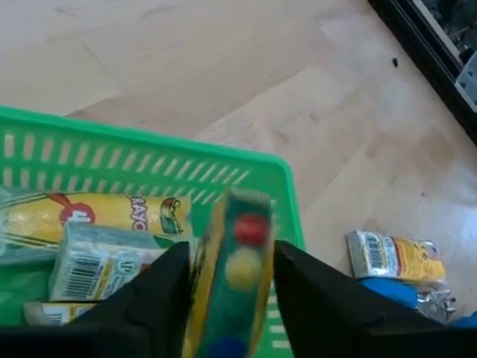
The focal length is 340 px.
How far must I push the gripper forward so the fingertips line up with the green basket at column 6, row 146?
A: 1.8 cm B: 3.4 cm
B: 3.4 cm
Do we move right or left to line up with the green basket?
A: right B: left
B: left
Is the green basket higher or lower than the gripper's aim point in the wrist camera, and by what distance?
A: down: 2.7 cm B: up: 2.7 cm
B: up: 2.7 cm
